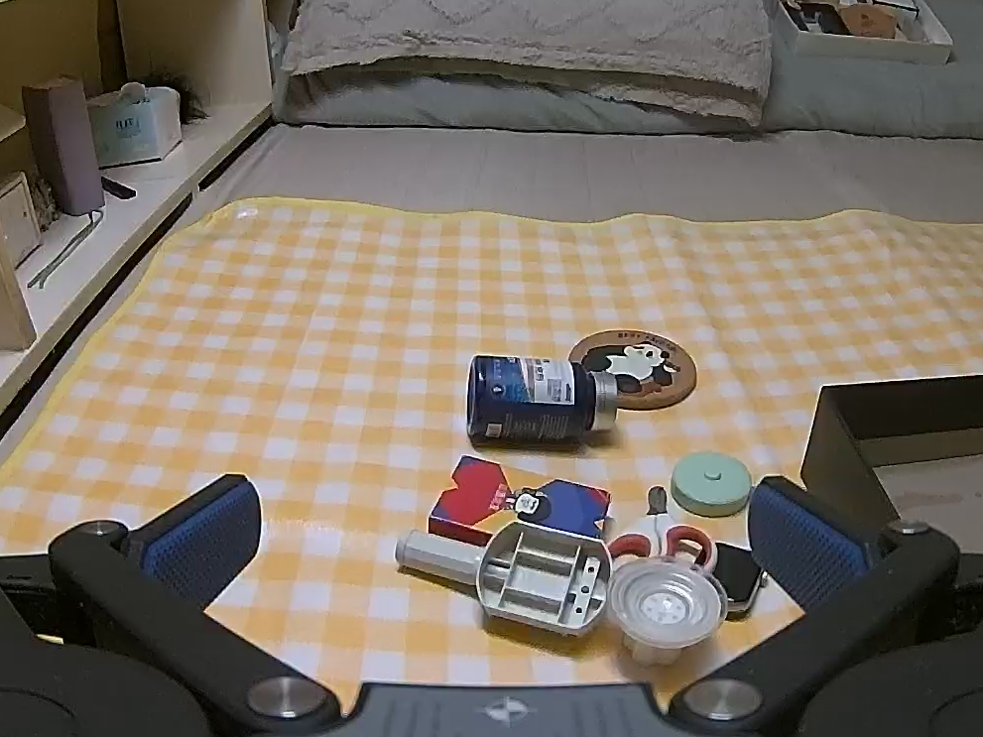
- pixel of the checked cloth: [408, 301]
- white cap visible: Yes
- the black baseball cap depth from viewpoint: Not visible
- blue bottle in frame: Yes
